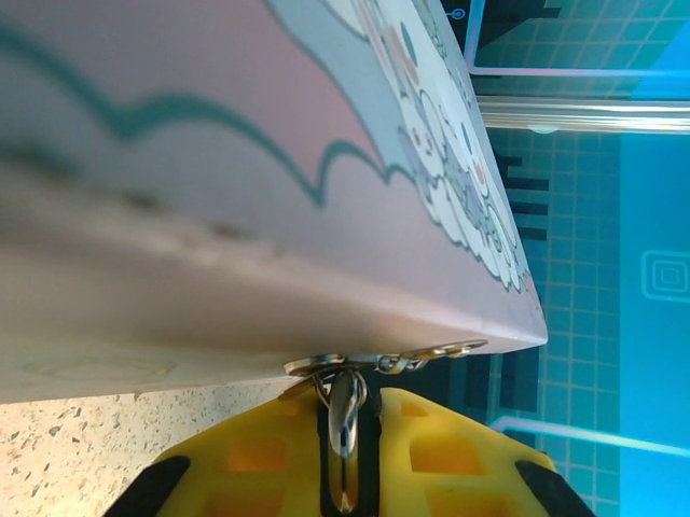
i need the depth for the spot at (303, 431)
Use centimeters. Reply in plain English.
The spot at (303, 431) is at a depth of 7.1 centimeters.
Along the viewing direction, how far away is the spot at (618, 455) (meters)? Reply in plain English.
The spot at (618, 455) is at a depth of 0.577 meters.
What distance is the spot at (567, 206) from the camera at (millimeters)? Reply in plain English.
The spot at (567, 206) is at a depth of 681 millimeters.
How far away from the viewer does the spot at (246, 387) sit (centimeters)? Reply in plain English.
Measured from the camera, the spot at (246, 387) is 30.0 centimeters away.
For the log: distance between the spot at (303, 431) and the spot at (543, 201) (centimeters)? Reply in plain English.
From the spot at (303, 431) to the spot at (543, 201) it is 71.6 centimeters.
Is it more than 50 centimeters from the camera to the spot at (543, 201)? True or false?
true
